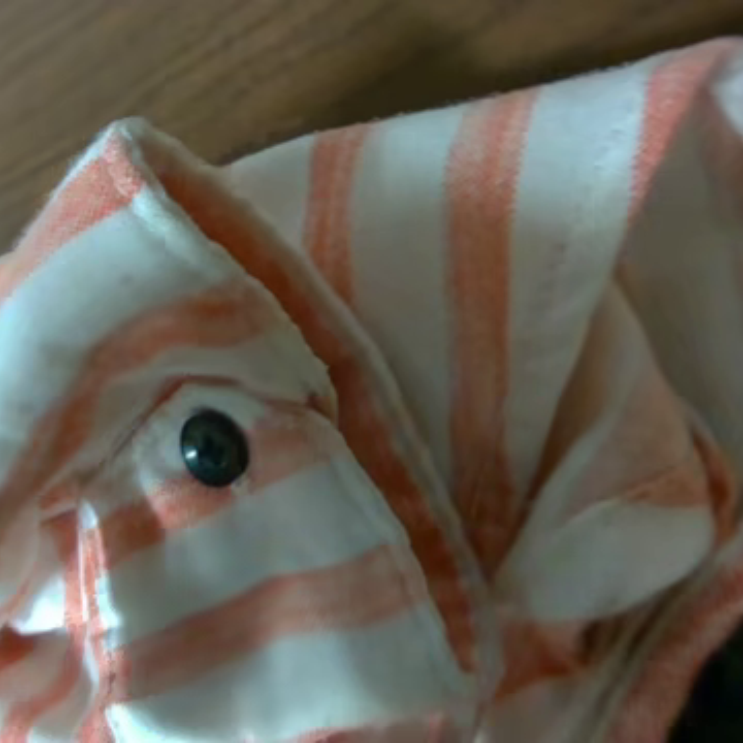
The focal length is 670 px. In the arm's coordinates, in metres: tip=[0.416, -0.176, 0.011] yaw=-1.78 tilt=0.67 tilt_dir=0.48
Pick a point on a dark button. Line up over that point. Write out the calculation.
Dark button: at (211, 448)
Spot straight below the gripper: (289, 614)
Error right in the picture ≈ -0.008 m
Error up in the picture ≈ 0.023 m
Picture right, in the arm's axes = (cos(yaw), sin(yaw)) = (cos(-1.78), sin(-1.78)) = (-0.208, -0.978)
Picture up, in the arm's axes = (-sin(yaw), cos(yaw)) = (0.978, -0.208)
Move = error right × picture right + error up × picture up = -0.008 × (-0.208, -0.978) + 0.023 × (0.978, -0.208) = (0.024, 0.003) m
New position = tip + move = (0.416, -0.176) + (0.024, 0.003) = (0.440, -0.173) m
Length of the move = √(0.024² + 0.003²) = 0.024 m
Lined up before moving (within 0.02 m)? 0.024 ≥ 0.02, so no
